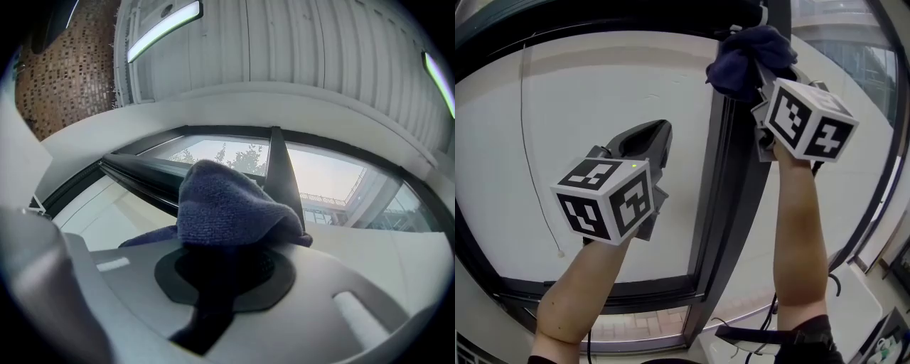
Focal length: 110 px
Checking: how far is the cloth seen at x=227, y=209 from my camera right now, in cm? Answer in a sentence.
The camera is separated from the cloth seen at x=227, y=209 by 7.3 cm.
What's the depth to the spot at pixel x=152, y=195, in cm? Answer in a sentence.
The spot at pixel x=152, y=195 is at a depth of 20.3 cm.
Judging by depth only, is the spot at pixel x=231, y=85 nearer to the viewer than the spot at pixel x=293, y=106? Return a boolean.
False
What's the depth of the spot at pixel x=291, y=127 in this frame, in cm? Answer in a sentence.
Judging by eye, the spot at pixel x=291, y=127 is 76.4 cm from the camera.
